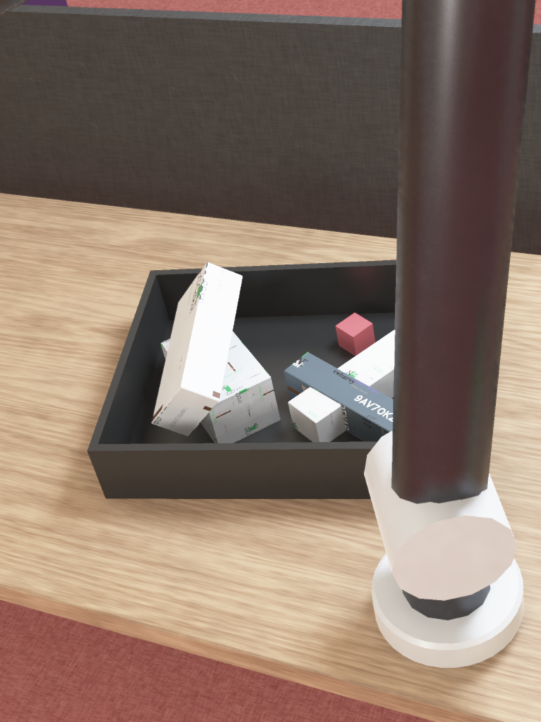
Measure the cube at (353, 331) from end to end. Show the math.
Physical span ≈ 4.1 cm
Opposite edges: (345, 319), (365, 348)
Apparent span = √((365 − 345)² + (348 − 319)²) = 35 px
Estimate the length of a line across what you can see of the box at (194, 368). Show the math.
Physical span ≈ 18.7 cm
Opposite edges: (180, 433), (217, 266)
Apparent span = √((217 − 180)² + (433 − 266)²) = 171 px
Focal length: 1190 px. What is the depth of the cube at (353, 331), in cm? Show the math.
Depth = focal length × physical span ÷ apparent span = 1190 × 4.1 ÷ 35 = 139.4 cm
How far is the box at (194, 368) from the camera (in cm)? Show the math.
Depth = focal length × physical span ÷ apparent span = 1190 × 18.7 ÷ 171 = 130.1 cm
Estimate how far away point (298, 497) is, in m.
1.234
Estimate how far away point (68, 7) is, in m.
1.630
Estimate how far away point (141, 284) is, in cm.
155.8
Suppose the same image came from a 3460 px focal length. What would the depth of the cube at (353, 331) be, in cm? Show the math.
Depth = focal length × physical span ÷ apparent span = 3460 × 4.1 ÷ 35 = 405.3 cm
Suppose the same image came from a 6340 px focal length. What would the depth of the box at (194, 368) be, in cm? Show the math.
Depth = focal length × physical span ÷ apparent span = 6340 × 18.7 ÷ 171 = 693.3 cm
